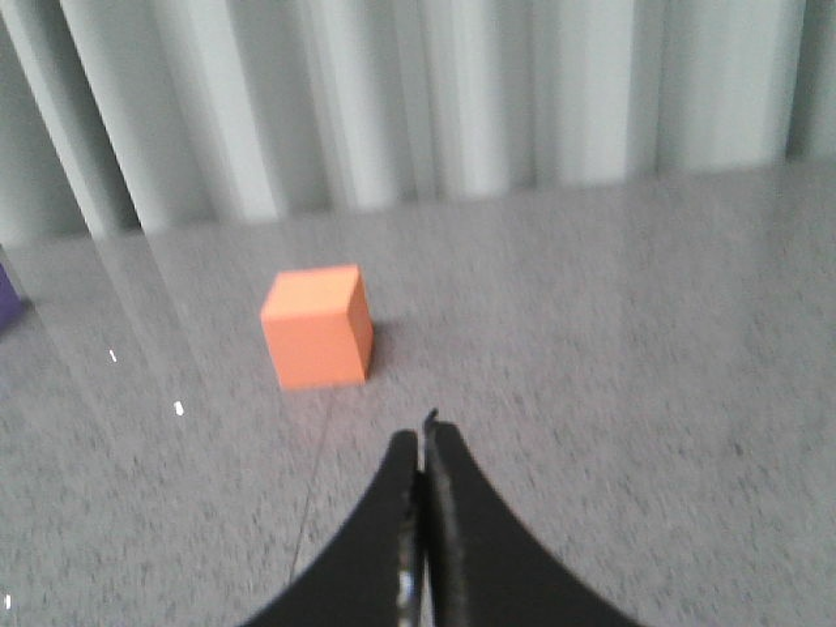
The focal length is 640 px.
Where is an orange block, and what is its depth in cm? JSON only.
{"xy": [318, 325], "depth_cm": 42.4}
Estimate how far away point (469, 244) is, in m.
0.611
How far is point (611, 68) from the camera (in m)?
0.644
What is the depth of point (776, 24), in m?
0.618
